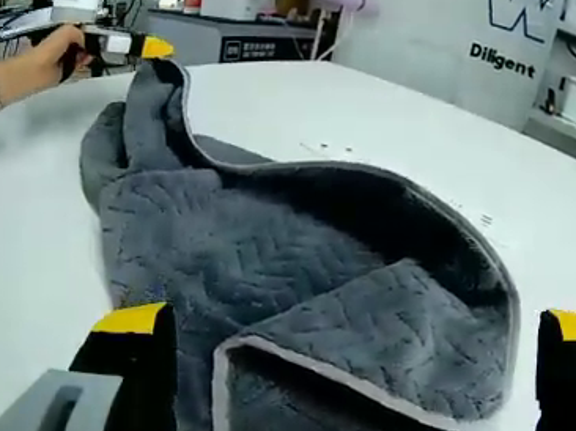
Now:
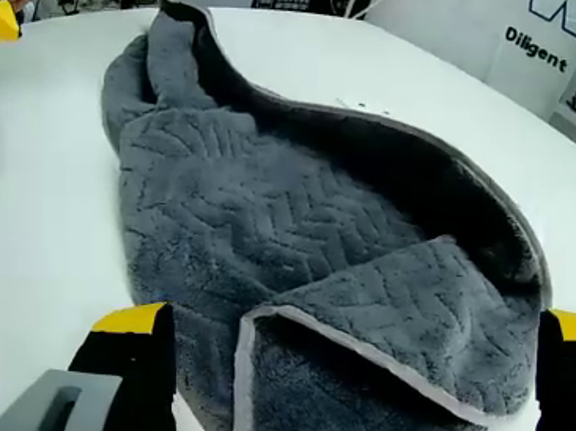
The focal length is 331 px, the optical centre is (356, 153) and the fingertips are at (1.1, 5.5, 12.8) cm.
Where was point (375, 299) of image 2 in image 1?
[335, 323]
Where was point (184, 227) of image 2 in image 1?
[161, 275]
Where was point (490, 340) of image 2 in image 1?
[457, 350]
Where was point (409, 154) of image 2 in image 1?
[361, 190]
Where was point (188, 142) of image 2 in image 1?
[157, 201]
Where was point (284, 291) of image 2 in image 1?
[252, 324]
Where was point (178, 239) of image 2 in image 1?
[155, 287]
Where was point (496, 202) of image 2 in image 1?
[447, 220]
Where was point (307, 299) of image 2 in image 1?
[270, 329]
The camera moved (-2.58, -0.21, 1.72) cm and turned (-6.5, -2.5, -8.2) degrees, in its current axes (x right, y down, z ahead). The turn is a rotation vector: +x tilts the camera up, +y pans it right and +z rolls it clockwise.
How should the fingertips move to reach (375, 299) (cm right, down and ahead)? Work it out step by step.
Same point in image 1: (335, 323)
Lens distortion: too large to triangulate
Estimated depth ≈ 15.8 cm
Right of the camera ≈ 0.9 cm
Down from the camera ≈ 7.5 cm
Offset = (right, down, depth) − fingertips = (0.9, 7.5, 15.8) − (1.1, 5.5, 12.8) = (-0.2, 2.0, 3.0) cm
Between the fingers? no
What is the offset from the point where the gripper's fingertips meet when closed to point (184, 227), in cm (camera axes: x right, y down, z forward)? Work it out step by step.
Same point in image 1: (161, 275)
Lens distortion: too large to triangulate
Estimated depth ≈ 15.9 cm
Right of the camera ≈ -9.3 cm
Down from the camera ≈ 4.0 cm
Offset = (right, down, depth) − fingertips = (-9.3, 4.0, 15.9) − (1.1, 5.5, 12.8) = (-10.4, -1.5, 3.1) cm
Between the fingers? no
